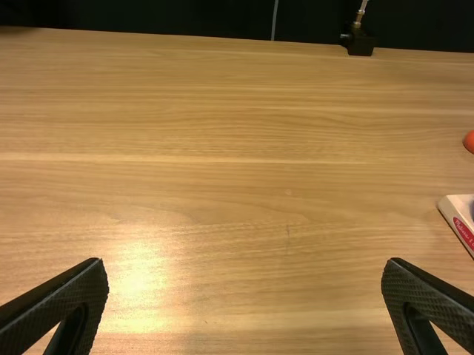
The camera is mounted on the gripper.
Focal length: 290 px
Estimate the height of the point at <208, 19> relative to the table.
Around 3.0 centimetres.
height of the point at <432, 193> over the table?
Around 0.0 centimetres.
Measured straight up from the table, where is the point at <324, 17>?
Around 4.6 centimetres.
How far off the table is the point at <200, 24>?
Around 1.9 centimetres.
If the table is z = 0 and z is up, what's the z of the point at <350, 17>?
Around 4.9 centimetres.
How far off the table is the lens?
Around 20.7 centimetres.
